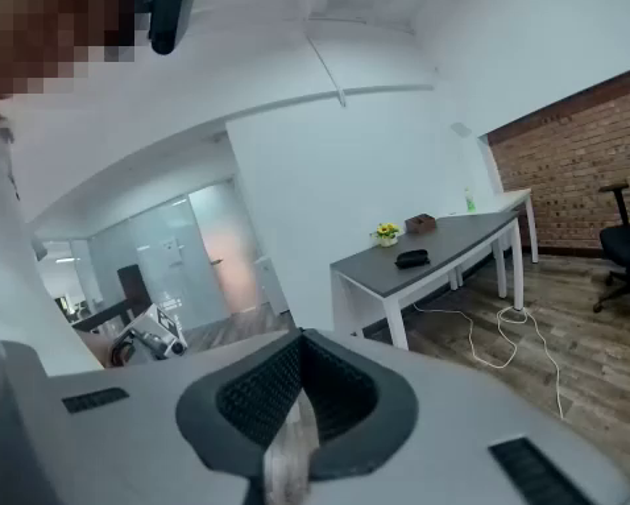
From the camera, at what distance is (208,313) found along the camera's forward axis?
130.61 inches

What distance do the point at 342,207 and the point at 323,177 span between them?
0.935 ft

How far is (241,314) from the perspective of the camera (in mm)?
3357

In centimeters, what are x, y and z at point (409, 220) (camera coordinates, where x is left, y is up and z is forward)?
(-79.5, 25.4, 159.3)

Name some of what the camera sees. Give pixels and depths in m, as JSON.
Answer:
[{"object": "grey table", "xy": [456, 244], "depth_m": 0.995}, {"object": "flower pot", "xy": [388, 234], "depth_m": 1.438}]

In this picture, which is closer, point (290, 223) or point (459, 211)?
point (290, 223)

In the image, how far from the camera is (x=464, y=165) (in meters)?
1.784

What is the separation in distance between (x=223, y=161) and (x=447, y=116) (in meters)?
3.348

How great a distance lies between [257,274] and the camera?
345.3 cm

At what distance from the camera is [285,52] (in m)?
1.280

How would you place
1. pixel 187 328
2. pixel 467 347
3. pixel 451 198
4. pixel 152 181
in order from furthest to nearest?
1. pixel 187 328
2. pixel 152 181
3. pixel 451 198
4. pixel 467 347

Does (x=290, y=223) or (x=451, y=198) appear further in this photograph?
(x=451, y=198)

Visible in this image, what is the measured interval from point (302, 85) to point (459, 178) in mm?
1803

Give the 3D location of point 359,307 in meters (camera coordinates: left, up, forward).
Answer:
(-0.380, -0.478, 1.698)

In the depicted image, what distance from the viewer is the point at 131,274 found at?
1.326 metres

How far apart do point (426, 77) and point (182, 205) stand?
4.036m

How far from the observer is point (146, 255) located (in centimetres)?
298.1

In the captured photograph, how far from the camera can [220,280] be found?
334.8 centimetres
